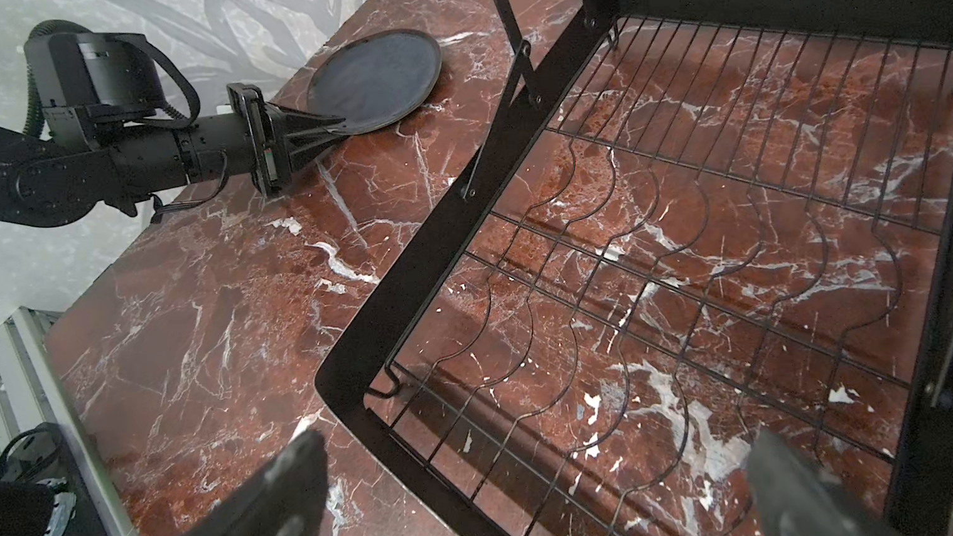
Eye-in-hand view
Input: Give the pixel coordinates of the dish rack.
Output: (x=415, y=251)
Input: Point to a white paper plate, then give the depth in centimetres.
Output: I can't answer that: there isn't a white paper plate in the photo.
